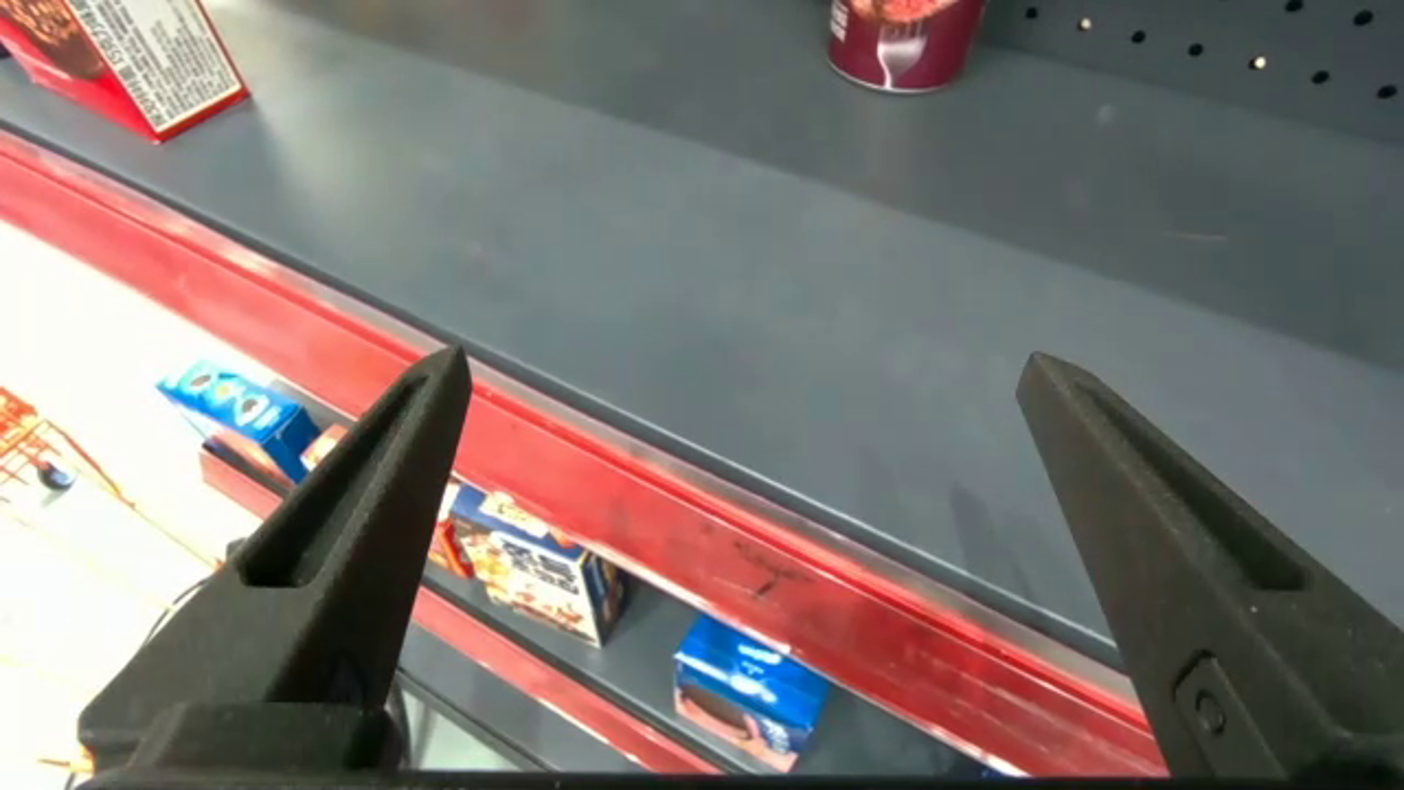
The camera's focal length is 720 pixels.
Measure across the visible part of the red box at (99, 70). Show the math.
True size ≈ 9.3 cm
Edges: (27, 70), (235, 70)
Apparent size = 235 - 27 = 208 px
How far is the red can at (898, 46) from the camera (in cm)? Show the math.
True size ≈ 6.3 cm
Edges: (830, 46), (970, 46)
Apparent size = 970 - 830 = 140 px
Distance from the camera = focal length * true size / apparent size = 720 * 6.3 / 140 = 32.4 cm
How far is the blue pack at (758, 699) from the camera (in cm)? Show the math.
True size ≈ 9.2 cm
Edges: (676, 654), (812, 729)
Apparent size = sqrt((812 - 676)^2 + (729 - 654)^2) = 155 px
Distance from the camera = focal length * true size / apparent size = 720 * 9.2 / 155 = 42.7 cm
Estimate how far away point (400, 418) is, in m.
0.101
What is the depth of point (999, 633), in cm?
16.9
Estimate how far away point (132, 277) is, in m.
0.298
